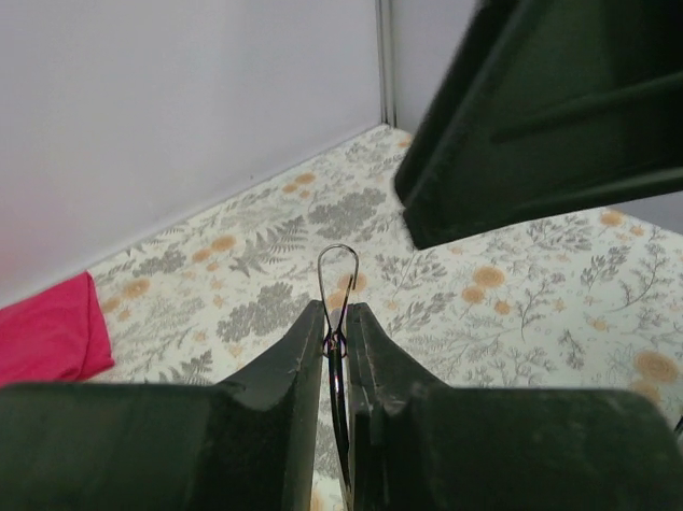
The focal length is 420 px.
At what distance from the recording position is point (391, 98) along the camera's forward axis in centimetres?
94.1

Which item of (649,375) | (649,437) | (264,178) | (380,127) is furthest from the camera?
(380,127)

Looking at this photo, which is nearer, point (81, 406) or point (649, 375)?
point (81, 406)

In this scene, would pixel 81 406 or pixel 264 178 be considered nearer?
pixel 81 406

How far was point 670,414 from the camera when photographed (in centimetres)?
39.2

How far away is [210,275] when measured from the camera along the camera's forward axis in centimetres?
62.5

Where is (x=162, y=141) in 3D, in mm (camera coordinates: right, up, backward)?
(-295, 188, -690)

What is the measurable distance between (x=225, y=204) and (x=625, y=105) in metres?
0.732

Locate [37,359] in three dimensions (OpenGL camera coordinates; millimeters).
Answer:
(-378, -130, -515)

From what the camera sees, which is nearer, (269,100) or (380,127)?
(269,100)

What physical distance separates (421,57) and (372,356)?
865 millimetres

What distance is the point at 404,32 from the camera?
32.78 inches

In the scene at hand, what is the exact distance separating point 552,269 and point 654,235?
0.165 metres

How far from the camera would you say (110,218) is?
696 millimetres

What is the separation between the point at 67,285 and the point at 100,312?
8.7 cm

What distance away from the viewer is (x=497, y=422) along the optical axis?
0.032 m

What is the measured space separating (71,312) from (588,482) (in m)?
0.680

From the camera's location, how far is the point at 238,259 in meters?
0.646

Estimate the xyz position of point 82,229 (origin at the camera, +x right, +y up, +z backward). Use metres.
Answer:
(-0.419, 0.042, -0.675)

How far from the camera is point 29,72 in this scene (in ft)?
1.788

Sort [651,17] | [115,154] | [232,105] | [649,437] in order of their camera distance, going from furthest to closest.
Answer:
[232,105] > [115,154] > [651,17] > [649,437]

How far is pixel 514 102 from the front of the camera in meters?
0.101

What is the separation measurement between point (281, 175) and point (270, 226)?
164mm
